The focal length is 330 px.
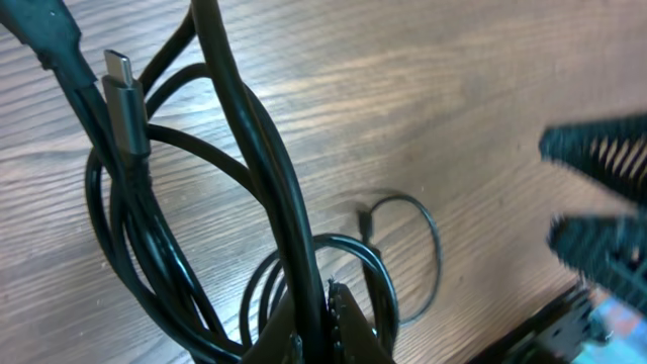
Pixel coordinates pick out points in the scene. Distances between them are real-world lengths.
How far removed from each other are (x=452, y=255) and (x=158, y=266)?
329mm

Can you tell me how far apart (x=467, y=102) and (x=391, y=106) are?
0.099 metres

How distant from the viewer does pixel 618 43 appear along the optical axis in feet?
1.501

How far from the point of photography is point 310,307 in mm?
74

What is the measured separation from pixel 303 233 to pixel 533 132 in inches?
16.98

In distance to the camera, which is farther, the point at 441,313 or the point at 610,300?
the point at 610,300

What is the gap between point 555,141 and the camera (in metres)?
0.187

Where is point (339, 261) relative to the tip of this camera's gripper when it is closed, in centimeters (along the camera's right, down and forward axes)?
(1.5, 4.1, 21.8)

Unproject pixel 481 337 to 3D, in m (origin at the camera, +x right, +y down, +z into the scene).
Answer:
(0.192, 0.189, 0.398)

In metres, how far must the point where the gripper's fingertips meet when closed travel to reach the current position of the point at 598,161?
0.182

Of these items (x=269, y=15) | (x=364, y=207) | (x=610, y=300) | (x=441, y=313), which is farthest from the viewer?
(x=610, y=300)

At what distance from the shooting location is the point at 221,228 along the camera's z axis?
269mm

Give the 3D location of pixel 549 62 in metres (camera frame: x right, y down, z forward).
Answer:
(0.281, -0.150, 0.406)

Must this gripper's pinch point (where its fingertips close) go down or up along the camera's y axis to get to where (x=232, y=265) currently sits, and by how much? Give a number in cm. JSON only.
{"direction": "down", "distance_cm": 3.5}

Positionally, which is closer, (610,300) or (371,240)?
(371,240)

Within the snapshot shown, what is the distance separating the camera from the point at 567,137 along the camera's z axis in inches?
7.22

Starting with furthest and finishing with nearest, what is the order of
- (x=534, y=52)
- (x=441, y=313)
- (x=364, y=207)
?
1. (x=534, y=52)
2. (x=441, y=313)
3. (x=364, y=207)

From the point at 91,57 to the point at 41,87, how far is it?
0.037m

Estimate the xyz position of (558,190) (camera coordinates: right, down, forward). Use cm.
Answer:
(31.0, 1.1, 43.2)

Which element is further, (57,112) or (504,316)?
(504,316)

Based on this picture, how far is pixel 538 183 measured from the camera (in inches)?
16.33

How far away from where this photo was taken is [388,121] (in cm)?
32.2

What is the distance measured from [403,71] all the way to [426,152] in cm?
8.5

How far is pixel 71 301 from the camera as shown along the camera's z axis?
0.760 ft

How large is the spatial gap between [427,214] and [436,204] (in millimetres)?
16

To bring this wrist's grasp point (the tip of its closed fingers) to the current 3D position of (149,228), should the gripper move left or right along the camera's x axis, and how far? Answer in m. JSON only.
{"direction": "left", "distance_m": 0.059}

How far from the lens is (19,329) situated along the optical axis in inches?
8.73
